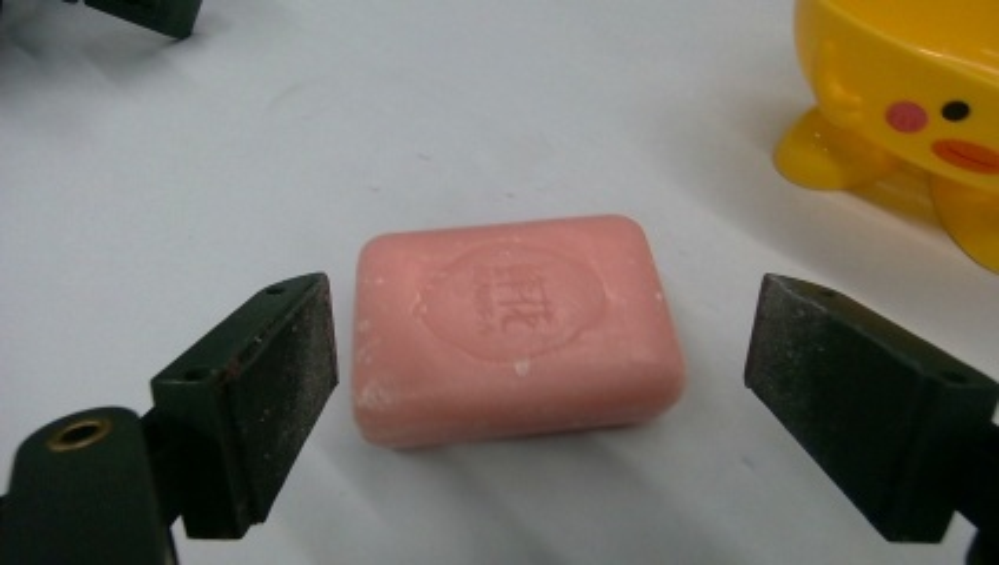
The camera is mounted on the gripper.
- the pink soap bar_width: 7.3 cm
